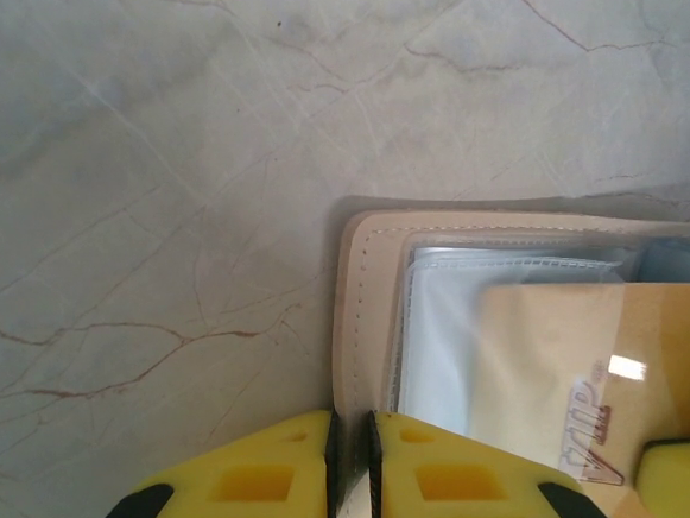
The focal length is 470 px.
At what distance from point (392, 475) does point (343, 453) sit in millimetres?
31

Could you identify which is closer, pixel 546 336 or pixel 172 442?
pixel 172 442

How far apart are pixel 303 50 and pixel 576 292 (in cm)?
7.3

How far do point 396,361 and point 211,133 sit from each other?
0.181 feet

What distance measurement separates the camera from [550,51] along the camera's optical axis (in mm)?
91

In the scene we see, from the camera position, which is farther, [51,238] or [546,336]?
[546,336]

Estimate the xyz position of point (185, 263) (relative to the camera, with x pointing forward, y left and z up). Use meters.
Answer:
(0.072, 0.024, -0.001)

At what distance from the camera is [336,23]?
0.235 ft

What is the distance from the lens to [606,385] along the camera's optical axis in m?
0.10

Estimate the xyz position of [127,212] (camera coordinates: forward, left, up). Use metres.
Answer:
(0.066, 0.031, 0.007)

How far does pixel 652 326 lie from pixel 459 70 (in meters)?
0.07

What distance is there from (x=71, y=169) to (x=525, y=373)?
0.305ft

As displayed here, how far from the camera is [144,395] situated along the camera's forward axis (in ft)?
0.24

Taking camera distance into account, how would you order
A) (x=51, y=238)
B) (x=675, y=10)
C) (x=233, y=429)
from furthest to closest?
(x=675, y=10) → (x=233, y=429) → (x=51, y=238)

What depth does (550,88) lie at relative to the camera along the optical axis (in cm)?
9.4

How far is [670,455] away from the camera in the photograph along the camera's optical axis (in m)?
0.10

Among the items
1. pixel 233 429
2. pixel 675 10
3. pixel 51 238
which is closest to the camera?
pixel 51 238

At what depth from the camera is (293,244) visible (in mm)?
79

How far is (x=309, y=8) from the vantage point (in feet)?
0.23

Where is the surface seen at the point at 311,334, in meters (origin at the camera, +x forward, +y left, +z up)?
(0.085, 0.006, -0.014)

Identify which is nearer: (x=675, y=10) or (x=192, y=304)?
(x=192, y=304)

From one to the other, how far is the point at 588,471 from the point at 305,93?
4.16 inches

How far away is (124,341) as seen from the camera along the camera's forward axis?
7.1 centimetres
